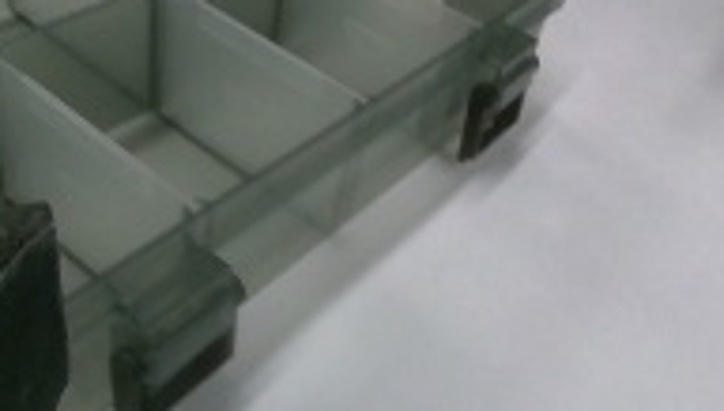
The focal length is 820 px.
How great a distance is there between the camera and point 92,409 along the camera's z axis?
143mm

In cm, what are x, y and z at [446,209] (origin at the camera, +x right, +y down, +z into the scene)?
(2.2, 0.1, 21.5)

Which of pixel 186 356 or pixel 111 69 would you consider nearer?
pixel 186 356

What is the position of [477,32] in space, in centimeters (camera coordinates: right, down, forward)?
(2.8, -4.2, 19.8)

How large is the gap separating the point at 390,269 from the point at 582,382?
0.05 meters

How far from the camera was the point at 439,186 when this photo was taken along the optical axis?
0.22m

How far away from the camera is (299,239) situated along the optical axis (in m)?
0.18

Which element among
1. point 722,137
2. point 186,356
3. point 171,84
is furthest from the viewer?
point 722,137

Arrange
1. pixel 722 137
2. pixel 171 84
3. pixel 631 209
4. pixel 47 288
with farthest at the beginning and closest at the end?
1. pixel 722 137
2. pixel 631 209
3. pixel 171 84
4. pixel 47 288

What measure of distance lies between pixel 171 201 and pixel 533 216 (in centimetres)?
11.0

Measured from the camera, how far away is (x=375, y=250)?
0.652 ft

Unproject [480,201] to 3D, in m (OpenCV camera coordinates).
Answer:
(0.031, -0.001, 0.220)

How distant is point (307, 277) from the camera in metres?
0.19

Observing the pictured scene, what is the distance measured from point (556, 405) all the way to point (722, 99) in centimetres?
15.5

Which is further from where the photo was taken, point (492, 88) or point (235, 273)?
point (492, 88)

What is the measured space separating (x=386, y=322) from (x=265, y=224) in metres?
0.04

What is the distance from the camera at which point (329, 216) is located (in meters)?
0.19

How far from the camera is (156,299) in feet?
0.44

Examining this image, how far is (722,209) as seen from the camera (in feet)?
0.78

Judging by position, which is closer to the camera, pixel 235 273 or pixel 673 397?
pixel 235 273

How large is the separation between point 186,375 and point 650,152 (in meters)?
0.16

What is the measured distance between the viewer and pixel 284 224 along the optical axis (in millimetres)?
168
